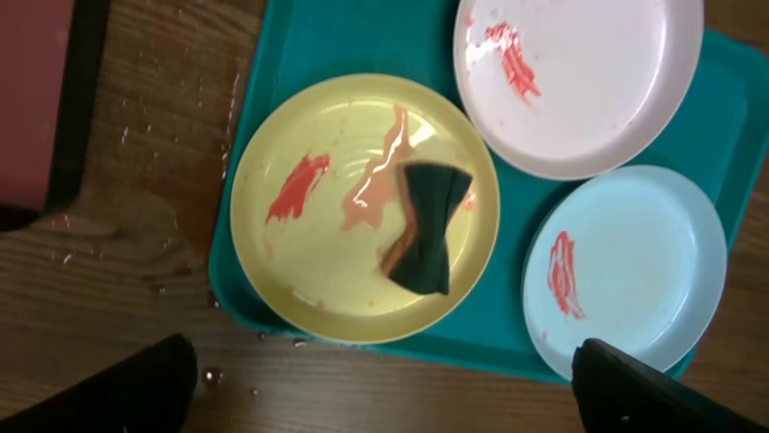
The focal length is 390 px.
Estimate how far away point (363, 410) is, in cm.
31.4
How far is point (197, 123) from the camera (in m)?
0.26
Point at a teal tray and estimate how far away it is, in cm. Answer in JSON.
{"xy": [329, 37], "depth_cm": 26.5}
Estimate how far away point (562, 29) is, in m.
0.28
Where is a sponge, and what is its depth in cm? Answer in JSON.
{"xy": [434, 184], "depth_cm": 26.2}
